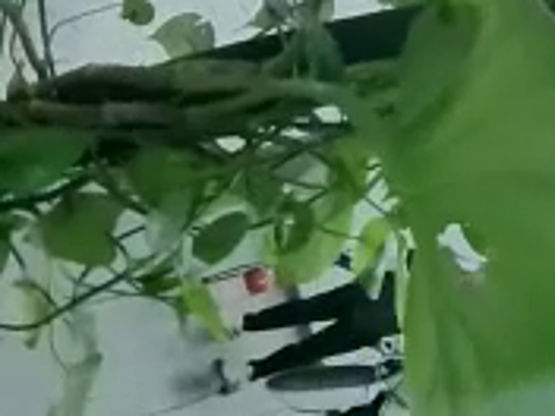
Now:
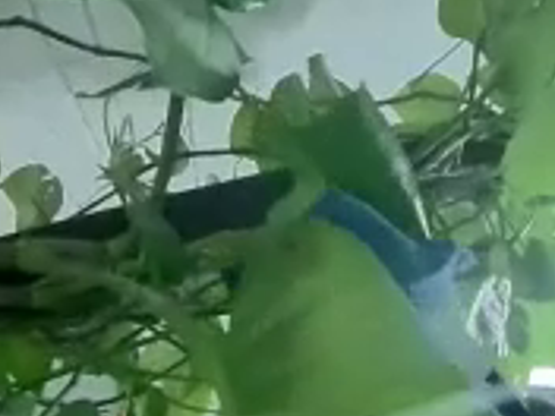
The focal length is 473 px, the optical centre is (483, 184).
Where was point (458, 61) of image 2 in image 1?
out of view
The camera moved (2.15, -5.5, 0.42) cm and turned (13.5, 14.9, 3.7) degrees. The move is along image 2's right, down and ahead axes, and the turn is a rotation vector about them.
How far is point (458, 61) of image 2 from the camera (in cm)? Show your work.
In image 1: out of view, so can't triangulate
Depth by eye: about 100.7 cm
